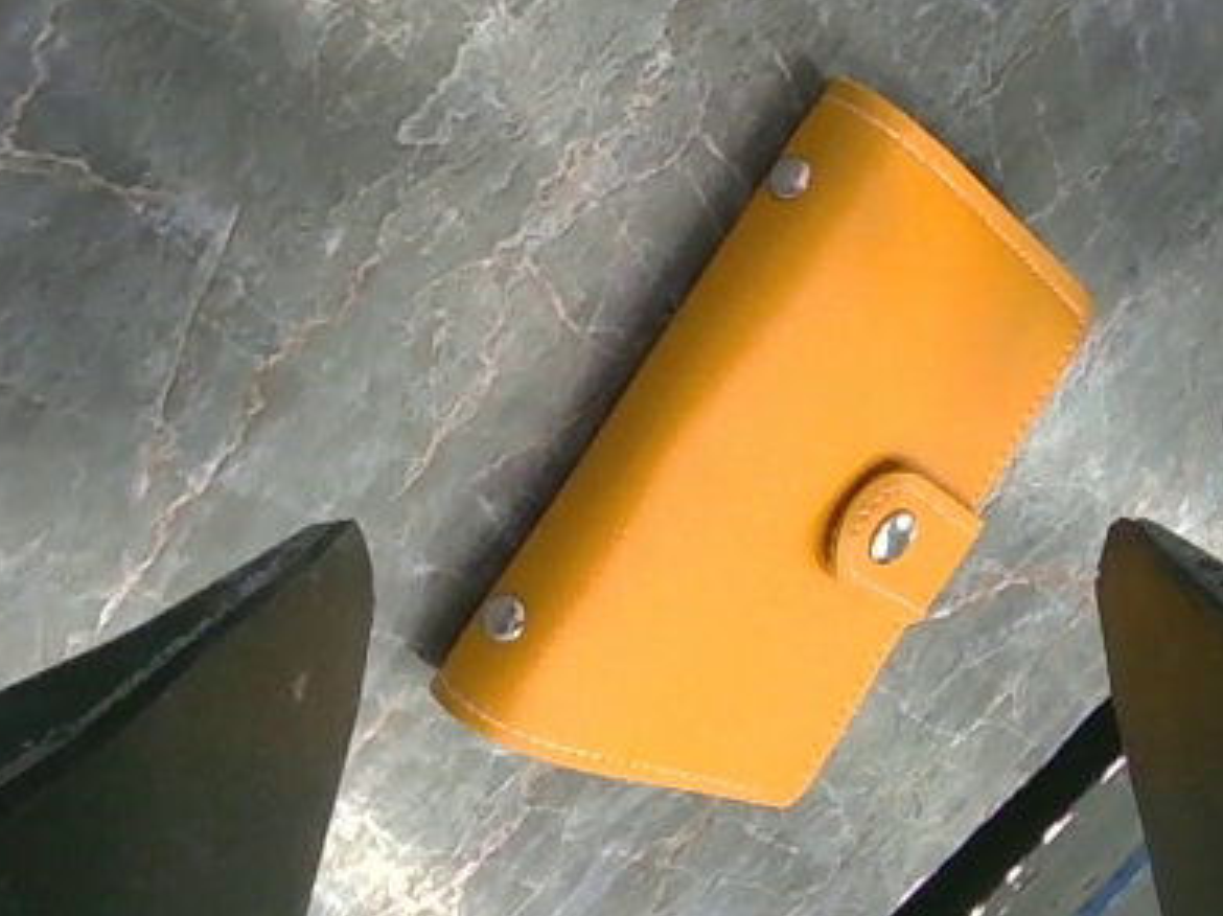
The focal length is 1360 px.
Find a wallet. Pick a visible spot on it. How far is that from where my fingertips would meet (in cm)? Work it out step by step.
Where the fingertips would meet: pixel (731, 541), depth ~ 14.9 cm
Wallet: pixel (751, 541), depth ~ 20.3 cm
Ahead = object depth - fingertip depth = 20.3 - 14.9 = 5.4 cm
Right of the fingertips ~ 0.2 cm
Down from the fingertips ~ 0.7 cm
Distance = sqrt(ahead**2 + right**2 + down**2) = sqrt(5.4**2 + 0.2**2 + 0.7**2) = 5.4 cm
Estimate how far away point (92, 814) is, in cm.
8.4
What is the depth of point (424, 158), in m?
0.161
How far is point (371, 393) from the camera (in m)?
0.171
